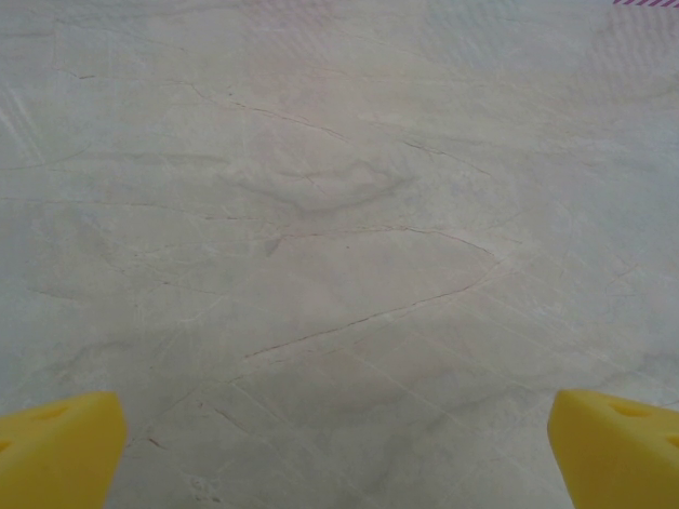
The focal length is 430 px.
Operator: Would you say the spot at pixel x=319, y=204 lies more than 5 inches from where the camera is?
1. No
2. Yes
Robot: 2.
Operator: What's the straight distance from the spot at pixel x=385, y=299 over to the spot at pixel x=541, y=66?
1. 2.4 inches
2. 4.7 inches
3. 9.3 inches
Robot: 3.
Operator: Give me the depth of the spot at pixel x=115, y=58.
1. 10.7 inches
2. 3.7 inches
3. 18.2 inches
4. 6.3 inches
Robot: 1.
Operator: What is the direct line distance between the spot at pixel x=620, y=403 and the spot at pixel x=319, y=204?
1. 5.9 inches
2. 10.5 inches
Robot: 1.
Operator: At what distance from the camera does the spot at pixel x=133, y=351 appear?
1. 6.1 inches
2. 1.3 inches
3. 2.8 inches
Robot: 1.
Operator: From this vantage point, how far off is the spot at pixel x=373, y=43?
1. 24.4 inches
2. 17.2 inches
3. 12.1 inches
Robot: 3.
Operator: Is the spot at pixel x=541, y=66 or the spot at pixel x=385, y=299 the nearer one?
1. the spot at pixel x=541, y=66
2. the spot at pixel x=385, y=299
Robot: 2.
